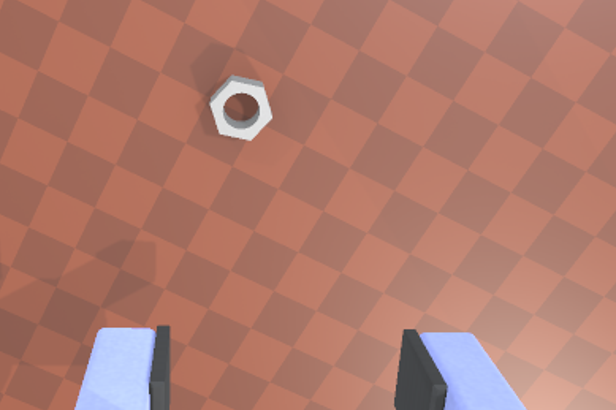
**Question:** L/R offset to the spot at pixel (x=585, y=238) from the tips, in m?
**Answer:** Right by 0.108 meters.

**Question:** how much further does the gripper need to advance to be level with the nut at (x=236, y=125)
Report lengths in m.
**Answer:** Approx. 0.102 meters.

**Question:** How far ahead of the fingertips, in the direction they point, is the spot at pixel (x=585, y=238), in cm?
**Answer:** Approx. 10.5 centimeters.

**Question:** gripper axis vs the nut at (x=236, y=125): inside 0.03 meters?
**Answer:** Yep.

